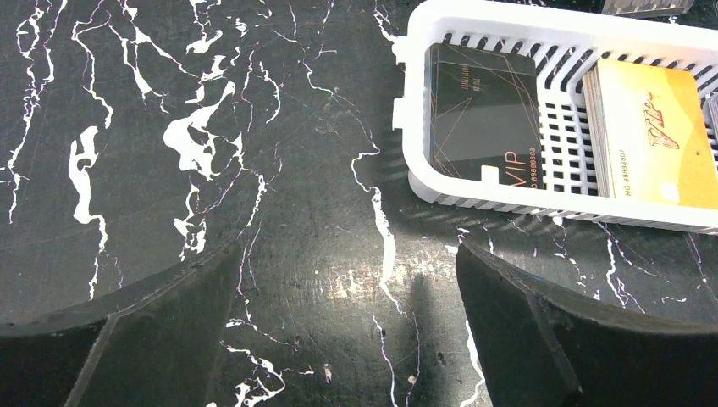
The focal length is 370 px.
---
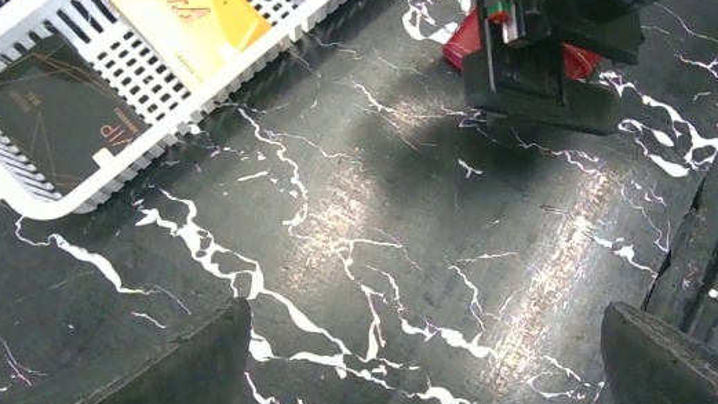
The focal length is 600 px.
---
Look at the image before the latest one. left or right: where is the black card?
Right
